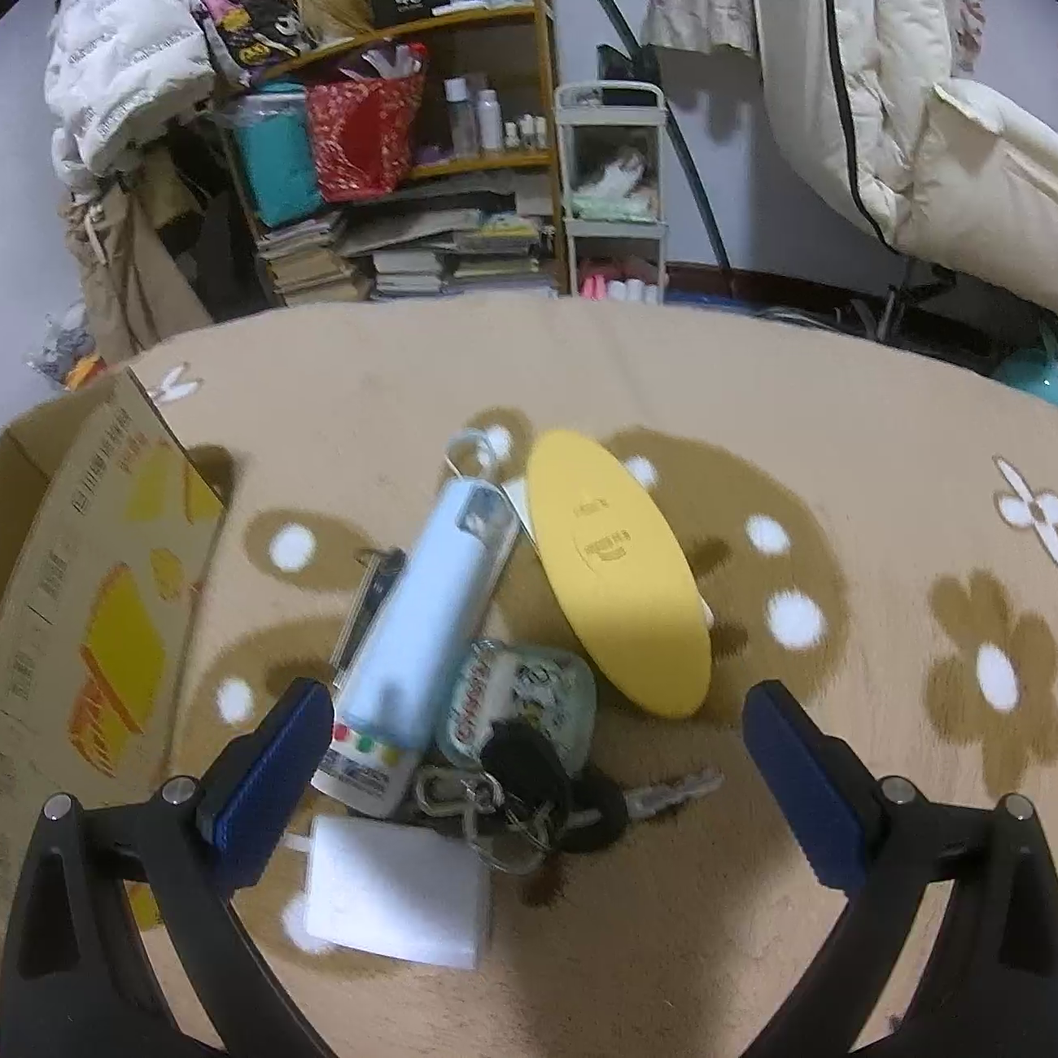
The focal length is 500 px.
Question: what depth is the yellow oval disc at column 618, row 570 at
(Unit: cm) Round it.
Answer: 19 centimetres

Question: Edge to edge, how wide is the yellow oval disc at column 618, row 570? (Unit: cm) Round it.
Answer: 5 centimetres

